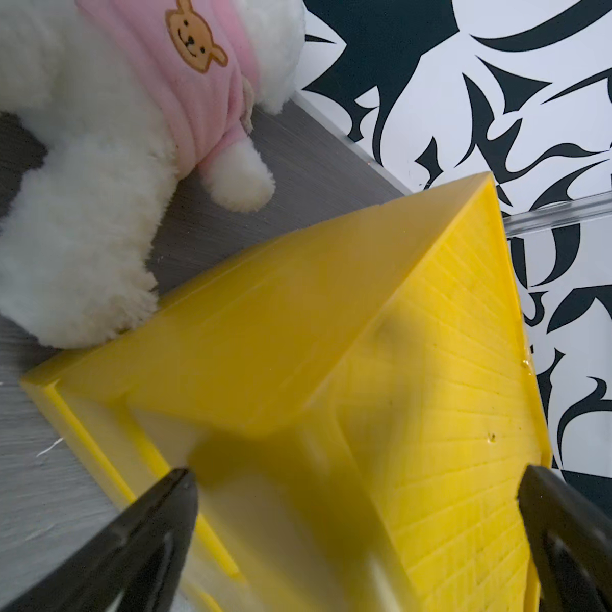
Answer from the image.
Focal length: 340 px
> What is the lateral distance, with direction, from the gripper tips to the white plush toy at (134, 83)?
That's 119 millimeters to the left.
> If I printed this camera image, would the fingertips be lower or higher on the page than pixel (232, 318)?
The fingertips are lower in the camera image.
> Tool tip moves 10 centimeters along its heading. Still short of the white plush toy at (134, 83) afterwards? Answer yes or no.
yes
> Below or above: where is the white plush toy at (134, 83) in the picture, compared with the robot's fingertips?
The white plush toy at (134, 83) appears above the robot's fingertips in the picture.
